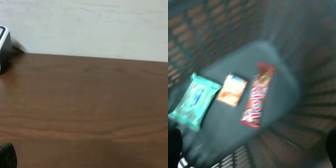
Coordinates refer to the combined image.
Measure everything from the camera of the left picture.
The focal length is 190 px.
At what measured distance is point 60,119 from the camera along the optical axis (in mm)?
353

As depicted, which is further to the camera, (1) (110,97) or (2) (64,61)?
(2) (64,61)

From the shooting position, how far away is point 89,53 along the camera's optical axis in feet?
1.979

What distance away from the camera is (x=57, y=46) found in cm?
59.8

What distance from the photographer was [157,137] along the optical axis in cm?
31.5

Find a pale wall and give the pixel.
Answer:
[130,20]

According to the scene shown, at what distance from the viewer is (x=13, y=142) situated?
307 millimetres

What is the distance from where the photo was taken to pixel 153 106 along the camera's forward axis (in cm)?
39.0

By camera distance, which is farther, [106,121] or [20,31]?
[20,31]

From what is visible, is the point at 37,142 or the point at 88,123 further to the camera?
the point at 88,123

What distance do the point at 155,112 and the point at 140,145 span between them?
10.2 cm

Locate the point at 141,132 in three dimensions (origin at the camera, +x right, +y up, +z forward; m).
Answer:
(0.100, -0.084, 0.325)

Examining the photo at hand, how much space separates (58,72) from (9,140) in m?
0.235

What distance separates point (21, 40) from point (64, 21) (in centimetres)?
14.0

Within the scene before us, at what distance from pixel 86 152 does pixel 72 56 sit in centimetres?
37.1

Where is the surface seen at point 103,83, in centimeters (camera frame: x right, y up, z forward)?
(5.0, 0.2, 47.0)

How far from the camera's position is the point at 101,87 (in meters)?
0.453
